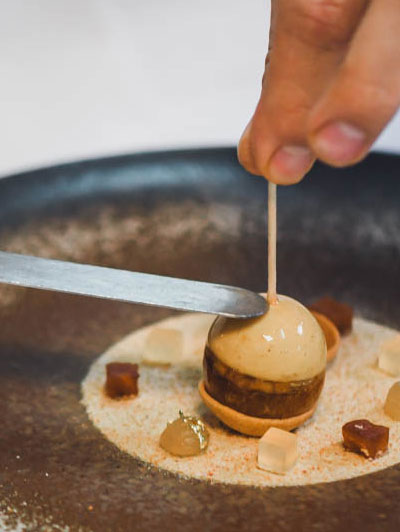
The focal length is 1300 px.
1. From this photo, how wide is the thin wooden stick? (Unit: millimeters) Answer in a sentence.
My estimate is 2 mm.
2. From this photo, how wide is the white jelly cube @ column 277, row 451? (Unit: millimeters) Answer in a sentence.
My estimate is 11 mm.
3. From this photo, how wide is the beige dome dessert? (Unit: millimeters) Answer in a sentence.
My estimate is 37 mm.
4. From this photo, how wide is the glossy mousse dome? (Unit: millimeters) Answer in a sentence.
My estimate is 33 mm.
